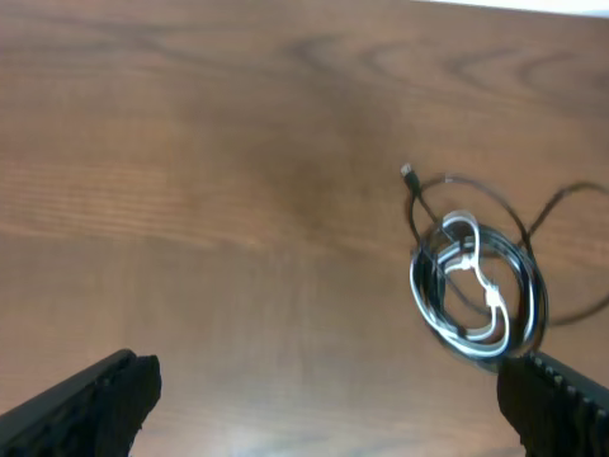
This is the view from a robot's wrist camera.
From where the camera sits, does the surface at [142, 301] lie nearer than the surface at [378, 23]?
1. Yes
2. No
1
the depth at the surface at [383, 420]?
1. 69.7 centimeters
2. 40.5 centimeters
2
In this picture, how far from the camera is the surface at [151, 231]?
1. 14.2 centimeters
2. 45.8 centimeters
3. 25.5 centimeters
2
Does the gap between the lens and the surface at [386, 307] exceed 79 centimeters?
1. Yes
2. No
2
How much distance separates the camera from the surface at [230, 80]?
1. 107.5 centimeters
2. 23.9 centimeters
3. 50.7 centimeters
3
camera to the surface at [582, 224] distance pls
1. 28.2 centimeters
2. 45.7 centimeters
2
